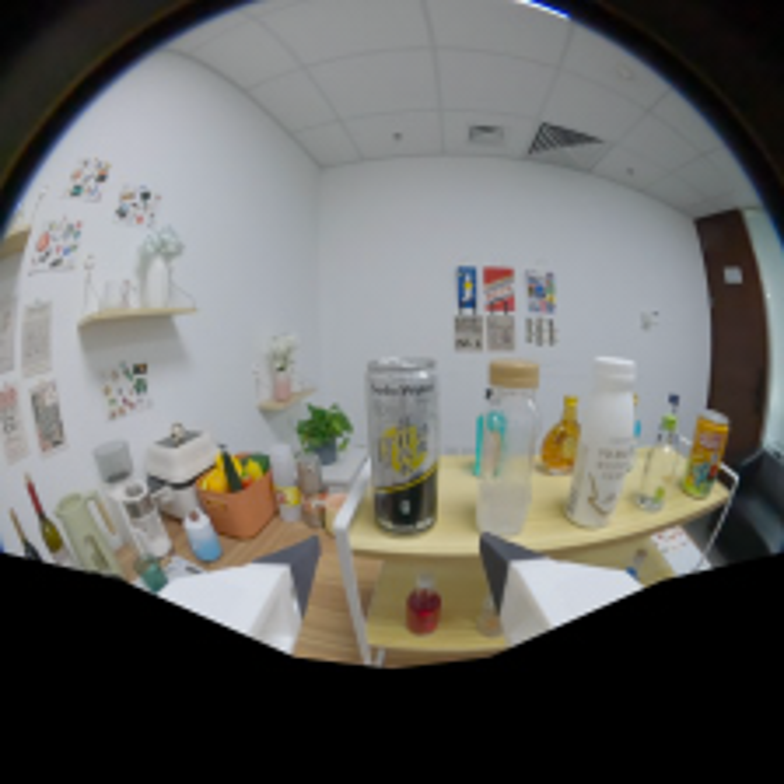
Measured across, the can at [400, 393] comes to 0.050 m.
Measured point to point, the red bottle at [421, 607] and the tall white bottle at [607, 449] are 0.241 m apart.
The red bottle at [421, 607] appears at a camera distance of 0.267 m.
